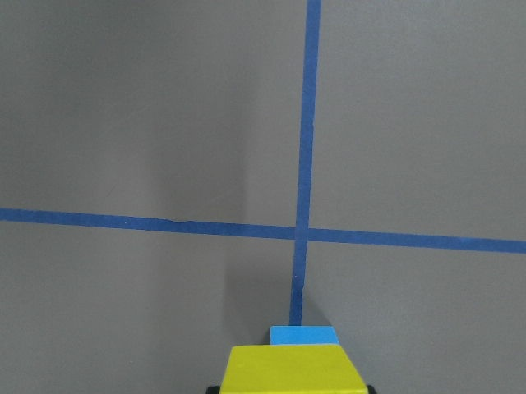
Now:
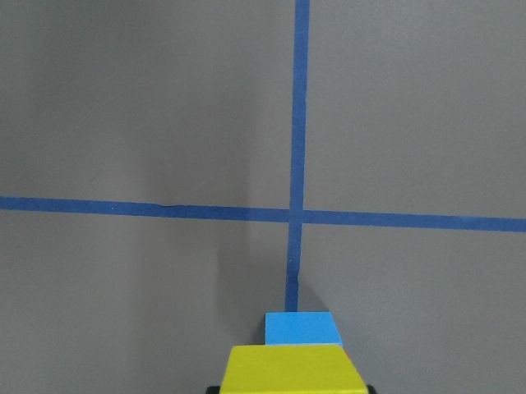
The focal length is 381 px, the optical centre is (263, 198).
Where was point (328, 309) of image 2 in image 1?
[330, 324]
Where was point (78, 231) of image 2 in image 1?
[92, 243]
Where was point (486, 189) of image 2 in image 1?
[485, 211]
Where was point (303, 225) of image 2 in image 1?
[309, 242]
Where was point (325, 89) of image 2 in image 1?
[332, 114]
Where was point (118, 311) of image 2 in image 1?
[129, 321]
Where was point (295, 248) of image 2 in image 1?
[300, 264]
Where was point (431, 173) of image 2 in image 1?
[432, 195]
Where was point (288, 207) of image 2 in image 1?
[295, 225]
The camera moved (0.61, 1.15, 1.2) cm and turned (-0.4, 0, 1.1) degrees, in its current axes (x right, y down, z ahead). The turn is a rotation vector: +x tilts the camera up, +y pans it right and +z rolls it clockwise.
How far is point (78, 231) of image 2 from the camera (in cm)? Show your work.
Same point in image 1: (92, 243)
Lens distortion: small
Without the rotation = (92, 243) rotated by (0.4, 0, -1.1) degrees = (93, 244)
Shift in x = 93 − 78 = 15 px
Pixels from centre = 93 − 263 = -170 px
Depth = (focal length × move right − pixels from centre × move ahead) / shift = (381 × 0.61 − (-170) × 1.2) / 15 = (232.41 − (-204)) / 15 = 436.41 / 15 = 29.1 cm
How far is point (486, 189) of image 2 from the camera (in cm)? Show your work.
Same point in image 1: (485, 211)
Lens distortion: small
Without the rotation = (485, 211) rotated by (0.4, 0, -1.1) degrees = (485, 204)
Shift in y = 204 − 189 = 15 px
Pixels from centre = 204 − 198 = 6 px
Depth = (focal length × move down − pixels from centre × move ahead) / shift = (381 × 1.15 − 6 × 1.2) / 15 = (438.15 − 7.2) / 15 = 430.95 / 15 = 28.7 cm
